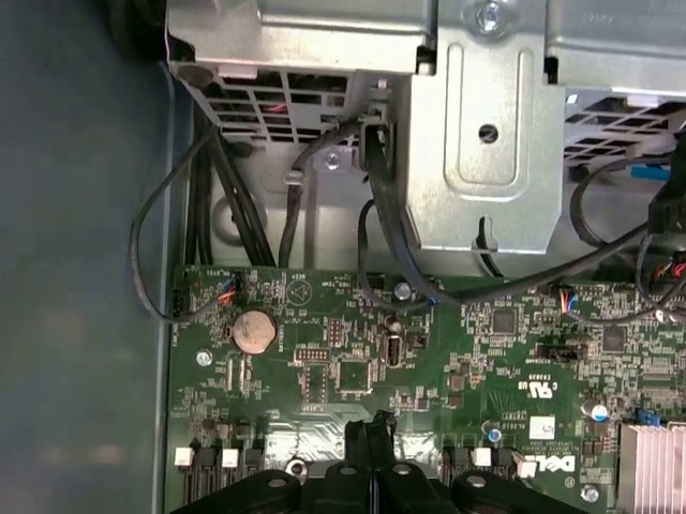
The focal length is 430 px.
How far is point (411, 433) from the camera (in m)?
0.210
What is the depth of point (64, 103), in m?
0.116
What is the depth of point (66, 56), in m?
0.116
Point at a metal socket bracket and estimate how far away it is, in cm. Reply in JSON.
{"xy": [482, 122], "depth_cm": 12.8}
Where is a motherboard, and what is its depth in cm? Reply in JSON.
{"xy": [506, 388], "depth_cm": 21.3}
